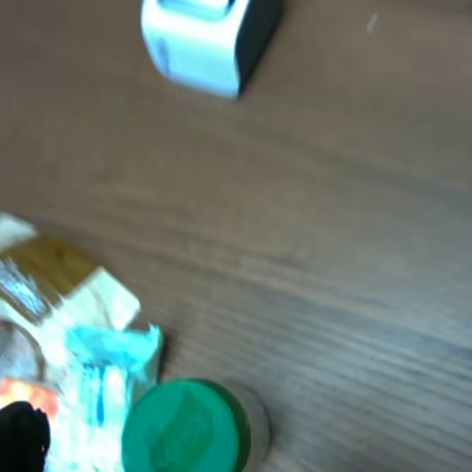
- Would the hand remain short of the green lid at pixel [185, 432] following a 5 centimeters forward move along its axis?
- yes
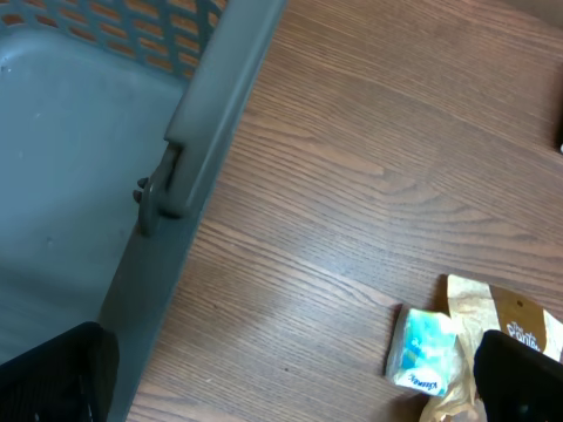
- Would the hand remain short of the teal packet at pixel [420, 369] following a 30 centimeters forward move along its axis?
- no
